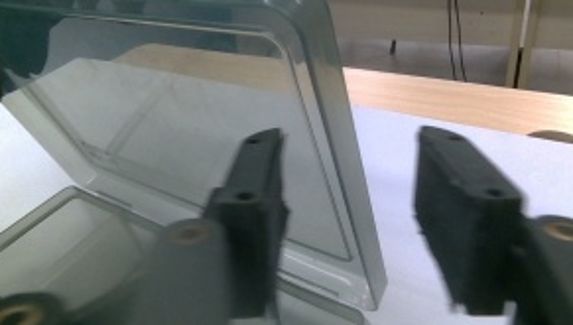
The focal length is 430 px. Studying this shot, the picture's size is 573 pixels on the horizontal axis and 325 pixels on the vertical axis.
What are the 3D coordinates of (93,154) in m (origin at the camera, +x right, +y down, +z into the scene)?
(-0.119, -0.005, 0.271)

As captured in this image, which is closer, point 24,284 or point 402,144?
point 24,284

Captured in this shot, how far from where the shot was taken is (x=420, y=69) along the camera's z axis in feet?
5.876

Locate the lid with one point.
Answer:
[182,87]

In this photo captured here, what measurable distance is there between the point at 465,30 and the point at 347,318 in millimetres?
1405

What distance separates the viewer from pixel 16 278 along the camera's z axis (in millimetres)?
215

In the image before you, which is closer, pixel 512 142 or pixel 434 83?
pixel 512 142

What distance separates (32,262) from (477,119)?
330 millimetres

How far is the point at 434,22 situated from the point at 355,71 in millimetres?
1078

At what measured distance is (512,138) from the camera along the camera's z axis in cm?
29.1

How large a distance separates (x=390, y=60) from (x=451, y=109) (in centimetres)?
162.0

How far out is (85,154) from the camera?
279 mm

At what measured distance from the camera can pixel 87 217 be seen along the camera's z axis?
0.253 metres

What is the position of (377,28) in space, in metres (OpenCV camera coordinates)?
(0.323, -0.477, 1.479)

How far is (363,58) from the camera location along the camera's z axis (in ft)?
6.455

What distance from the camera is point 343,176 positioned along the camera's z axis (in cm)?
12.8

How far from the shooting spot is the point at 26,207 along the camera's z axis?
32.3cm

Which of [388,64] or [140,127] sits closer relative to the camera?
[140,127]
